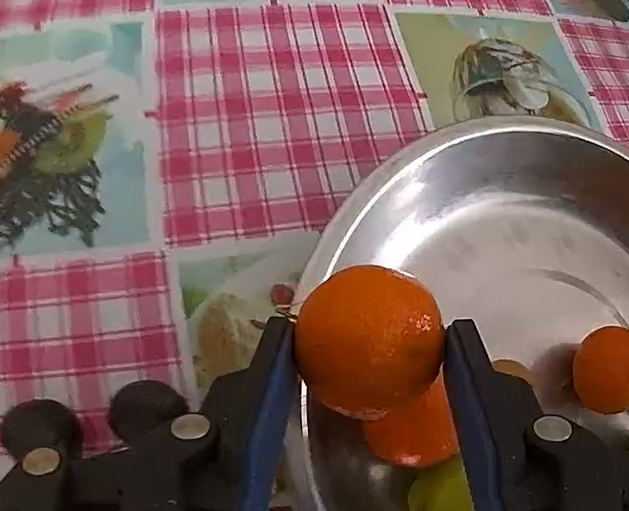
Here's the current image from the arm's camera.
Input: How much distance separates the camera from the point at [343, 255]?
1: 14.6 inches 2: 21.5 inches 3: 9.9 inches 4: 6.7 inches
Output: 4
Input: How much distance separates the camera from the point at [222, 363]?
1: 11.4 inches 2: 4.4 inches 3: 7.1 inches
Output: 3
Input: How much distance separates the camera from the point at [478, 405]?
1: 3.6 inches 2: 6.8 inches
Output: 1
Input: How much distance separates the camera from the point at [317, 129]?
1: 8.7 inches 2: 17.3 inches 3: 67.5 inches 4: 34.1 inches
Output: 1
Input: How much distance separates the camera from the point at [228, 118]?
1: 8.5 inches 2: 13.3 inches 3: 5.4 inches 4: 3.5 inches
Output: 1
Input: How much distance separates the camera from the point at [332, 508]?
1: 5.7 inches 2: 1.5 inches 3: 2.9 inches
Output: 1
